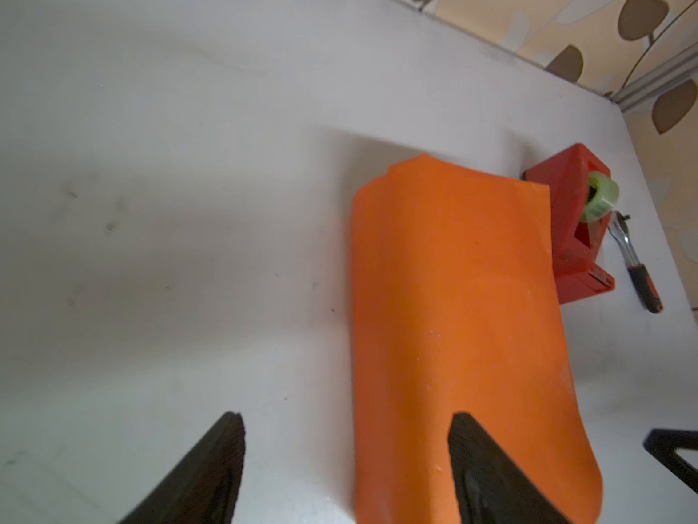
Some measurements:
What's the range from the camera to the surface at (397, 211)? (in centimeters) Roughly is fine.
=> ~20 cm.
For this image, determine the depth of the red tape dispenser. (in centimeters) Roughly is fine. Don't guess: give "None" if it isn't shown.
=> ~29 cm.
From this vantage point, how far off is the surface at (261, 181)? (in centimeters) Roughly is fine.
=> ~22 cm.
